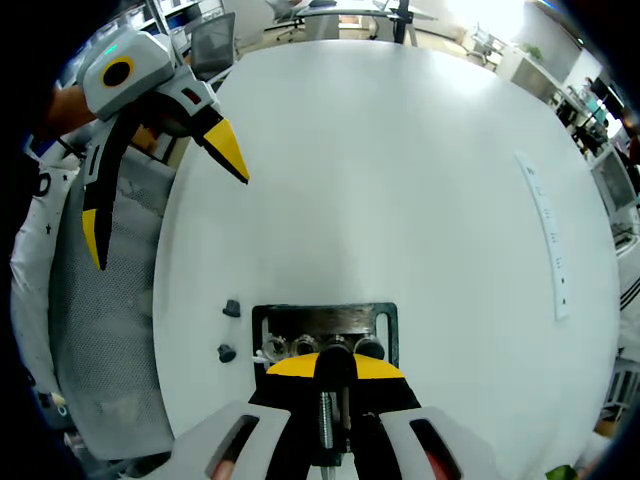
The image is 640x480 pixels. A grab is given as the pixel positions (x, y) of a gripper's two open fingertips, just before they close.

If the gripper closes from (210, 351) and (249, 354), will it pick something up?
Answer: Yes

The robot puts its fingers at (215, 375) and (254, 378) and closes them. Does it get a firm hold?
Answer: No

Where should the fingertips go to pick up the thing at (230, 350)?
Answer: [[219, 334], [235, 370]]

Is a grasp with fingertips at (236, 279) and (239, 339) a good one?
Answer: Yes

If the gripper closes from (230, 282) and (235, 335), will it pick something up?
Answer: Yes

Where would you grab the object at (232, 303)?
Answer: [[233, 290], [234, 327]]

